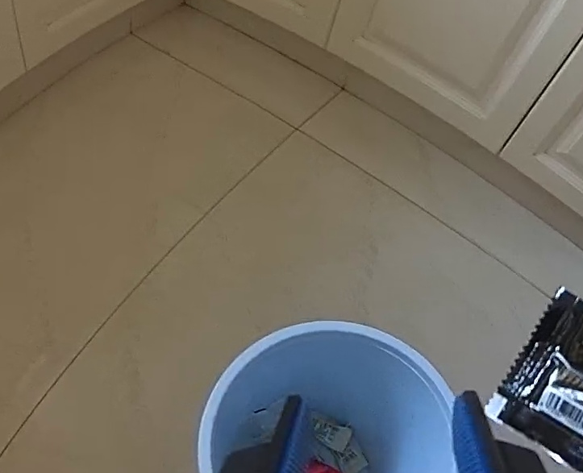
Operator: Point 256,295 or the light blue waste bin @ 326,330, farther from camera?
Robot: point 256,295
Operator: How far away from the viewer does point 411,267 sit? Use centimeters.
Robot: around 81.2 cm
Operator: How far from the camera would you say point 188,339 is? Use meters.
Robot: around 0.693 m
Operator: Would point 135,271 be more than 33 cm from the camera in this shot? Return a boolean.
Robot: true
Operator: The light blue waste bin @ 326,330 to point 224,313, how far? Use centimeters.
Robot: around 30.2 cm
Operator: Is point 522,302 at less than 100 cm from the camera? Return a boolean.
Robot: true
